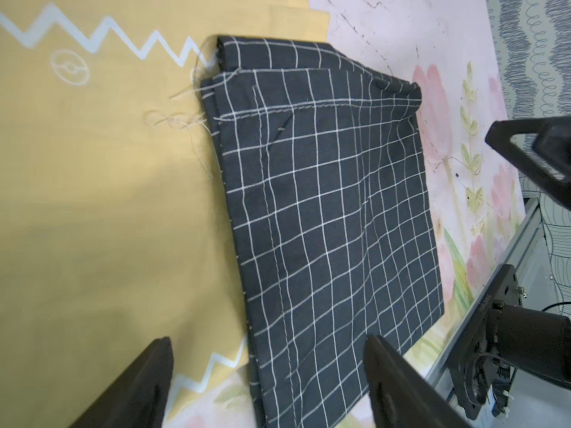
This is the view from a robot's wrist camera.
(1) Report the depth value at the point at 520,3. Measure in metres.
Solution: Looks like 0.409 m.
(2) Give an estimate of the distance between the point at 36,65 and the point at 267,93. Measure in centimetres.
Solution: Straight line: 9.7 cm.
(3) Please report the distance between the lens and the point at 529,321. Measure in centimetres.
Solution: It's roughly 29.8 cm from the lens.
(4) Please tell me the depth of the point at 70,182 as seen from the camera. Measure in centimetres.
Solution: 9.6 cm, roughly.
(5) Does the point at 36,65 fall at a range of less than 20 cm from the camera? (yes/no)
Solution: Yes
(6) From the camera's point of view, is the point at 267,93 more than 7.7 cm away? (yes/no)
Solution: Yes
